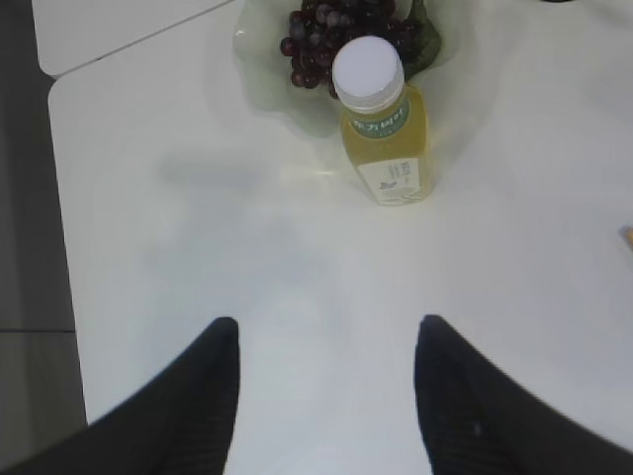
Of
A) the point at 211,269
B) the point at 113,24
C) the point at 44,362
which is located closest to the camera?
the point at 211,269

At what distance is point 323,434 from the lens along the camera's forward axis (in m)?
0.435

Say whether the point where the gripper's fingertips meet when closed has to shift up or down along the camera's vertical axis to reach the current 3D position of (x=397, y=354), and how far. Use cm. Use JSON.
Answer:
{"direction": "down", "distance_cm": 8.7}

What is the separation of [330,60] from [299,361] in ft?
0.930

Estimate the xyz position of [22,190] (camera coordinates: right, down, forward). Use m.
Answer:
(-0.537, -0.056, 0.894)

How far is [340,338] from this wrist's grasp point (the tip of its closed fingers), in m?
0.339

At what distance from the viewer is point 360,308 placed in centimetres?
45.2

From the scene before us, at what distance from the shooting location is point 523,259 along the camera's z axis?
424mm

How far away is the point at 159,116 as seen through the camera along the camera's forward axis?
56.2 cm

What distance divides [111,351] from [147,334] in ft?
0.146

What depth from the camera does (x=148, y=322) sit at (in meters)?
0.505

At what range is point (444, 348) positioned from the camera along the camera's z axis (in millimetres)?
99

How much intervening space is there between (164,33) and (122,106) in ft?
0.334

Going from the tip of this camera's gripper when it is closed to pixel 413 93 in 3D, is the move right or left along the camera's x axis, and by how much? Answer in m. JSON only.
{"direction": "right", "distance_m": 0.065}

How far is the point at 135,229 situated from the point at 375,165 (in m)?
0.307

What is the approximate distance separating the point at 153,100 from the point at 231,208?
6.78 inches

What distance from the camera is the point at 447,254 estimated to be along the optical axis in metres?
0.442

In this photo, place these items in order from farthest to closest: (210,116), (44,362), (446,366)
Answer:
1. (44,362)
2. (210,116)
3. (446,366)

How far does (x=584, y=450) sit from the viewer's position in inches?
2.63

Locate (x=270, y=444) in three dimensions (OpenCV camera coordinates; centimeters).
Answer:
(-4.2, 20.3, 44.5)

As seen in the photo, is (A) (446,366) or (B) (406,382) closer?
(A) (446,366)

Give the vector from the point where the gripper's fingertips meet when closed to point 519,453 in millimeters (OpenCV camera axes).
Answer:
(25, 0, -54)

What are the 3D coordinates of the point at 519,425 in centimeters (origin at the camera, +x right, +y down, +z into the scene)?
(3.1, 3.1, 7.4)

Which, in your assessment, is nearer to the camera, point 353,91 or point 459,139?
point 353,91

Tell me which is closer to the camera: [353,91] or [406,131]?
[353,91]

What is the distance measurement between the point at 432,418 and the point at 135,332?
460 millimetres

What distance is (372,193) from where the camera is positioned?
424 mm
